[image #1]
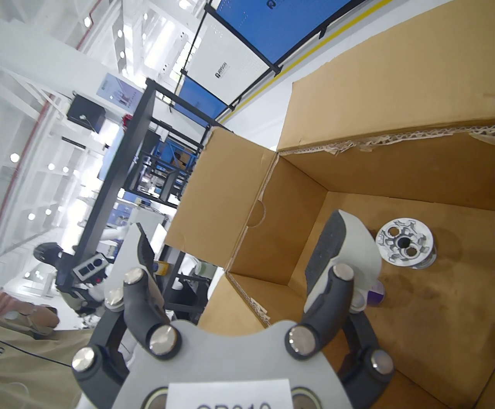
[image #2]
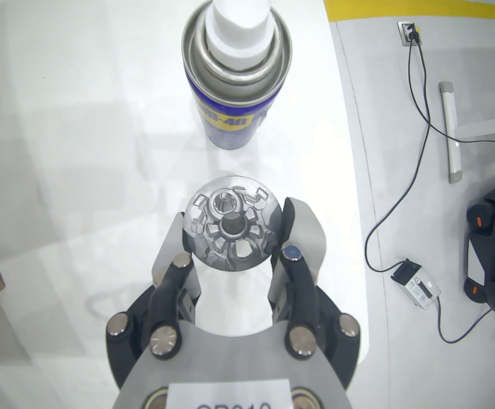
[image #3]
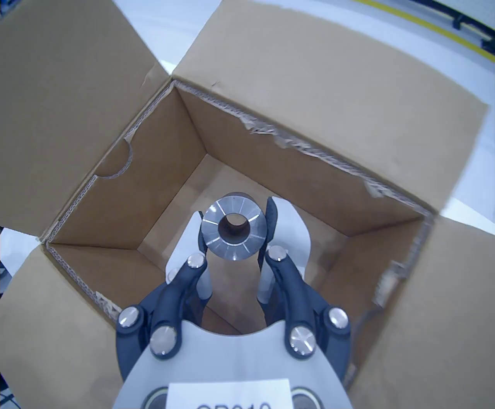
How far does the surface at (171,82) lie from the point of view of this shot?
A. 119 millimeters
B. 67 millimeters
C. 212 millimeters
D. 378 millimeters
C
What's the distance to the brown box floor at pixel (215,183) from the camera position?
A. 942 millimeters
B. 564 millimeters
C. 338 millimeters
C
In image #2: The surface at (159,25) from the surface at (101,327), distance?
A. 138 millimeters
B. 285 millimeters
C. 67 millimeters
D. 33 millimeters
B
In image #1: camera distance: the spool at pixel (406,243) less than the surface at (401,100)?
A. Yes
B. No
B
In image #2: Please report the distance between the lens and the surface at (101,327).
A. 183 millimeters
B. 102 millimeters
A
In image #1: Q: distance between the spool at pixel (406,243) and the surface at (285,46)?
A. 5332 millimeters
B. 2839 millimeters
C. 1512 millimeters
B
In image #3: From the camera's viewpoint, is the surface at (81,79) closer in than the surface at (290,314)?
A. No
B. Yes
A
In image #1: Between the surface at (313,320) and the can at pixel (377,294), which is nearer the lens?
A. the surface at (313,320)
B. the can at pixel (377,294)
A
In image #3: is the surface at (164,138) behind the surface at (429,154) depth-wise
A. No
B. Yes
B
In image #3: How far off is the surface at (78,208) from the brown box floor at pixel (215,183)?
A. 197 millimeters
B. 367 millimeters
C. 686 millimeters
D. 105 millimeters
A
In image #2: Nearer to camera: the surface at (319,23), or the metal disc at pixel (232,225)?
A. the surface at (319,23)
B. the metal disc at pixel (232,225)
B
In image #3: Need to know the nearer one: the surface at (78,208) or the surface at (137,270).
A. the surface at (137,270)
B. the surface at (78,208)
B
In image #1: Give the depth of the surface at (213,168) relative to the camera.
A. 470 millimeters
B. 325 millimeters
B
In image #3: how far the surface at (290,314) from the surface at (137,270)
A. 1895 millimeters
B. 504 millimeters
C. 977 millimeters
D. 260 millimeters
D
